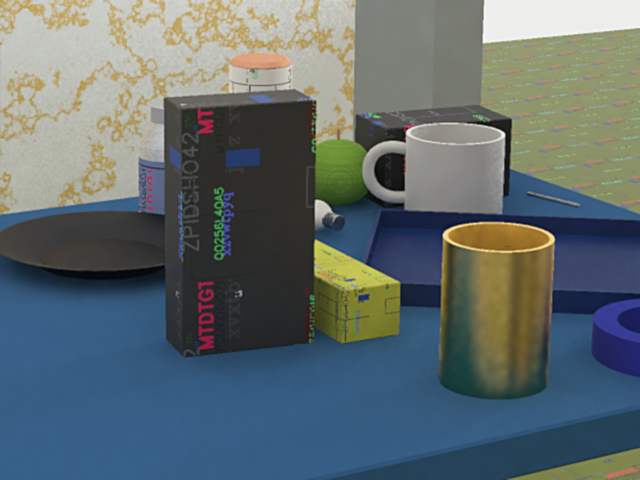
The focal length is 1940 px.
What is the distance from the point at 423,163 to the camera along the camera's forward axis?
162.5 centimetres

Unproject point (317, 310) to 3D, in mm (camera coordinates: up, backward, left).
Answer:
(-50, -1370, 2)

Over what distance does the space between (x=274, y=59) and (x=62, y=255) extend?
0.26 metres

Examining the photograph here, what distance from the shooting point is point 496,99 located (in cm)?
614.8

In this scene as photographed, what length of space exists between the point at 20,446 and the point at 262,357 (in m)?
0.22

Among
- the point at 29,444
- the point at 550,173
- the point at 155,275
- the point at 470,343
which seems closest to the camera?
the point at 29,444

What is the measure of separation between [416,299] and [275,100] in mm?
215

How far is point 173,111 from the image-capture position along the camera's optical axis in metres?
1.28

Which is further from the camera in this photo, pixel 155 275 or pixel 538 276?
pixel 155 275

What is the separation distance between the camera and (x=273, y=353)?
1324 mm

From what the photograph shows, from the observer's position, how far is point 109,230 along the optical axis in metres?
1.59

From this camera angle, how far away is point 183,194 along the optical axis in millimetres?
1281

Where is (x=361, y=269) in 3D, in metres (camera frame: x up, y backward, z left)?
(-0.021, -1.383, -0.030)

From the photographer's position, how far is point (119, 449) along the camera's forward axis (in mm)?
1153

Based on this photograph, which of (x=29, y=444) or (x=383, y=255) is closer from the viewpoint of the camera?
(x=29, y=444)

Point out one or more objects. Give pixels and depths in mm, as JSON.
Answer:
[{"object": "plate", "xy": [89, 244], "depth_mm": 1564}, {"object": "bulb", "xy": [327, 218], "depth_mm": 1604}]

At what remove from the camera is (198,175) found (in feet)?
4.21

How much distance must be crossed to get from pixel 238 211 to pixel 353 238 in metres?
0.32
